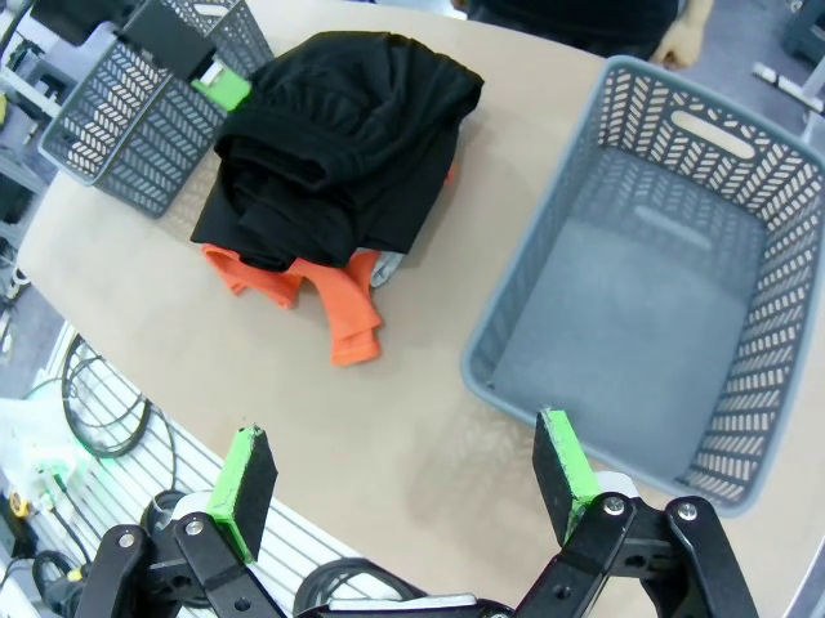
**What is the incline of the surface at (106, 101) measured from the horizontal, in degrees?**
88 degrees.

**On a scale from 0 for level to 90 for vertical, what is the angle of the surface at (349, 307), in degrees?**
20 degrees.

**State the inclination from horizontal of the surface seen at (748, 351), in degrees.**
89 degrees.

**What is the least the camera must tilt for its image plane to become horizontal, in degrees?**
19 degrees.

